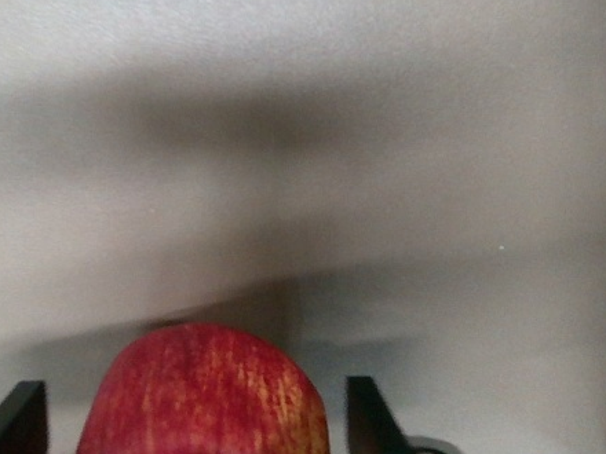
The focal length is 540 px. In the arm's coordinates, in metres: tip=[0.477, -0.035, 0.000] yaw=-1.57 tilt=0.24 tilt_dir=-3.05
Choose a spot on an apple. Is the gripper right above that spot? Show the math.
Apple: at (203, 427)
Going straight down, the gripper lands at: (200, 374)
Error right in the image ~ 0.003 m
Error up in the image ~ 0.024 m (measured parallel to the ground, though from here the point appears below the landing spot)
Image right, in the arm's axes = (cos(yaw), sin(yaw)) = (cos(-1.57), sin(-1.57)) = (0.001, -1.000)
Image up, in the arm's axes = (-sin(yaw), cos(yaw)) = (1.000, 0.001)
Move = error right * image right + error up * image up = 0.003 * (0.001, -1.000) + 0.024 * (1.000, 0.001) = (0.024, -0.003) m
New position = tip + move = (0.477, -0.035) + (0.024, -0.003) = (0.501, -0.038) m
Length of the move = sqrt(0.024**2 + (-0.003)**2) = 0.024 m
Lined up (within 0.02 m)? 0.024 >= 0.02, so no
